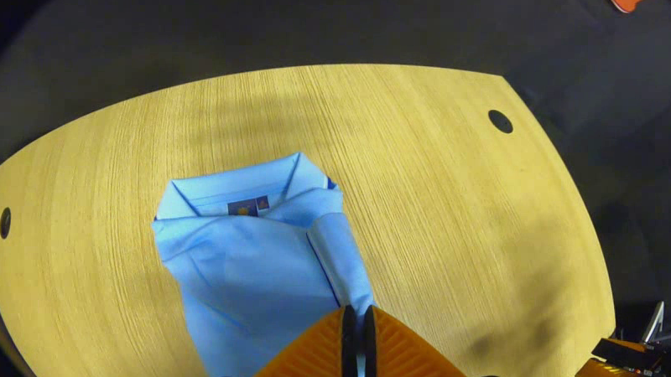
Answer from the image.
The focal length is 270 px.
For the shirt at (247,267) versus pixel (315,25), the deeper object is pixel (315,25).
